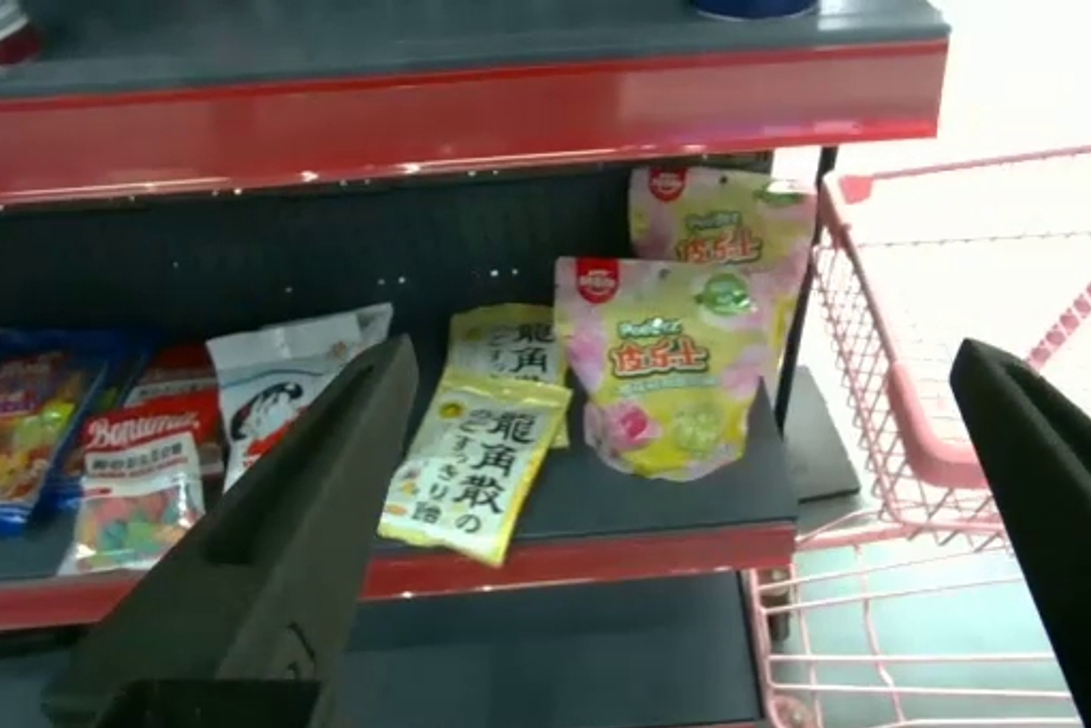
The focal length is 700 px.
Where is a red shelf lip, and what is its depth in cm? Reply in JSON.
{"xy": [310, 131], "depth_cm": 28.7}
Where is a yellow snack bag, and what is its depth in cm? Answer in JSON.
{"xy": [462, 483], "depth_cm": 61.0}
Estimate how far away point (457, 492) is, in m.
0.60
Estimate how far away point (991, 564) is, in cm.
108.3
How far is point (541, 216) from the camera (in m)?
0.70
